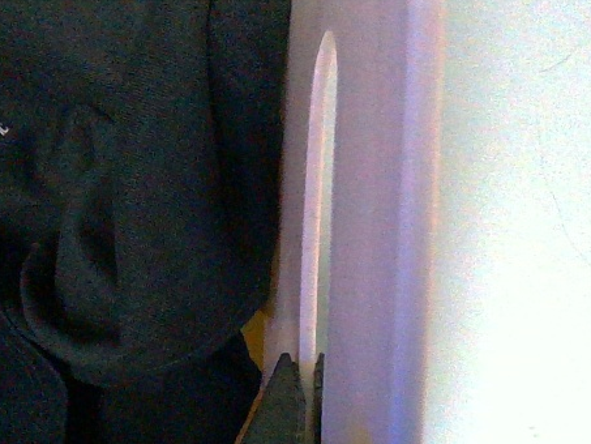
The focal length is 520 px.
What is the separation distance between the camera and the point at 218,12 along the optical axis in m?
0.140

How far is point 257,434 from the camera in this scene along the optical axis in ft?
0.237

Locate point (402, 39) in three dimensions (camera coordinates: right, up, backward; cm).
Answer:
(1.1, 1.9, -5.8)

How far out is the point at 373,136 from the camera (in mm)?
64

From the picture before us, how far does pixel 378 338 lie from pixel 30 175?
19.0 cm

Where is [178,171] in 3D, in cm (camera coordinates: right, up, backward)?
(-2.9, 1.2, -12.7)

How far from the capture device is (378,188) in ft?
0.206

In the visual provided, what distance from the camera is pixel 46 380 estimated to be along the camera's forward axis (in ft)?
0.648

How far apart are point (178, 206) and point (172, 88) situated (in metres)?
0.030

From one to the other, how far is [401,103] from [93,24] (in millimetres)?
163

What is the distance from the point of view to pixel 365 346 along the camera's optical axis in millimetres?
66

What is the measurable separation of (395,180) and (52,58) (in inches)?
6.91

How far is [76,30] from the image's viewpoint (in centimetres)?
18.6

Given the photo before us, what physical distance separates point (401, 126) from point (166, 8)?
0.099 meters

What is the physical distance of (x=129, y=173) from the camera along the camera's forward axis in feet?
0.400

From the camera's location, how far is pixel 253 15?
143 millimetres

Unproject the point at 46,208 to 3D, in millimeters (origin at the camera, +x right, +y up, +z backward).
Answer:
(-103, 6, -207)
